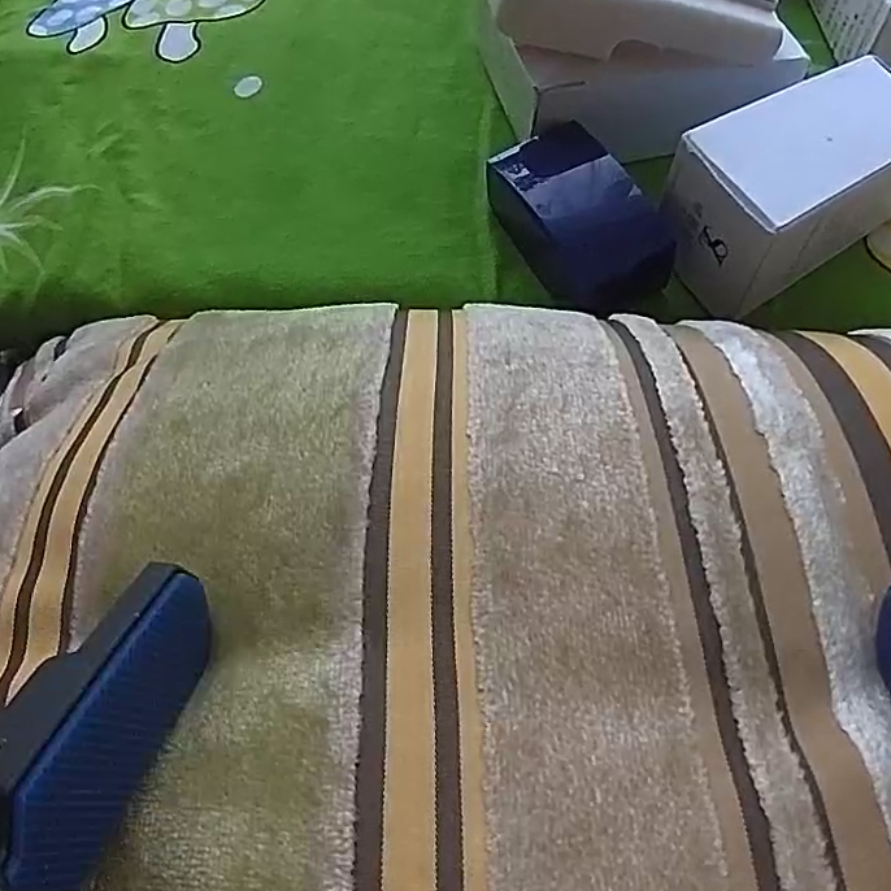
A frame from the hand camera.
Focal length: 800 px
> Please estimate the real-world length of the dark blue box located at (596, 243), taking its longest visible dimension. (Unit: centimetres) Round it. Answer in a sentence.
At its longest, the dark blue box located at (596, 243) measures roughly 5 centimetres.
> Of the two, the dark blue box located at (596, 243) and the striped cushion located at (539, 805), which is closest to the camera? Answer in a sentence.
Between the dark blue box located at (596, 243) and the striped cushion located at (539, 805), the lens is nearest to the striped cushion.
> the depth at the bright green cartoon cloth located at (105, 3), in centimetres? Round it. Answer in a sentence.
In camera coordinates, the bright green cartoon cloth located at (105, 3) has a depth of 27 centimetres.
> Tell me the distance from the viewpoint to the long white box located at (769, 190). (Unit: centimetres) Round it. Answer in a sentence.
The distance between the lens and the long white box located at (769, 190) is 18 centimetres.
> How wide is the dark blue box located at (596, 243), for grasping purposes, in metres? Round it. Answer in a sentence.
Width-wise, the dark blue box located at (596, 243) comes in at 0.03 metres.
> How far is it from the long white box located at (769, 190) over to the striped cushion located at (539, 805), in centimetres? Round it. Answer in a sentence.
The actual distance between the long white box located at (769, 190) and the striped cushion located at (539, 805) is close to 14 centimetres.
